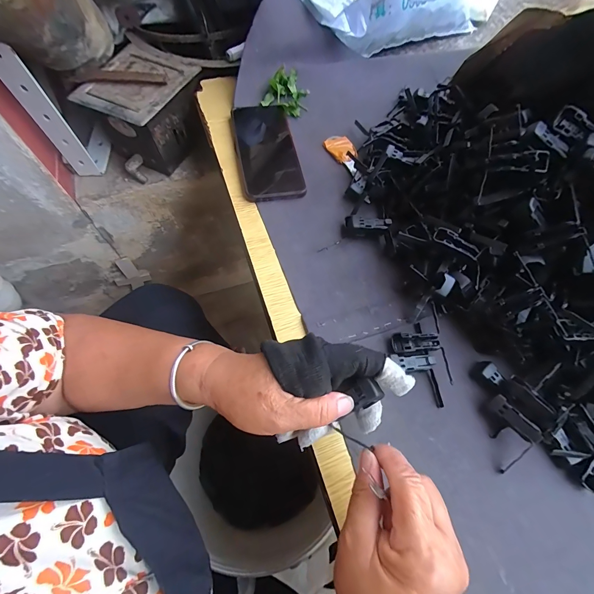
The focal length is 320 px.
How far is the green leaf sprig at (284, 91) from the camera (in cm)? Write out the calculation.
Edge pixels: (295, 69), (281, 108)
Real span ≈ 6.1 cm
Span in pixels = sqrt((295 - 281)^2 + (108 - 69)^2) = 41 px
Depth = focal length * real span / span in pixels = 320 * 6.1 / 41 = 47.6 cm
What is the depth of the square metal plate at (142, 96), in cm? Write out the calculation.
Edge pixels: (68, 99), (200, 68)
Real span ≈ 19.8 cm
Span in pixels = sqrt((200 - 68)^2 + (99 - 68)^2) = 136 px
Depth = focal length * real span / span in pixels = 320 * 19.8 / 136 = 46.6 cm
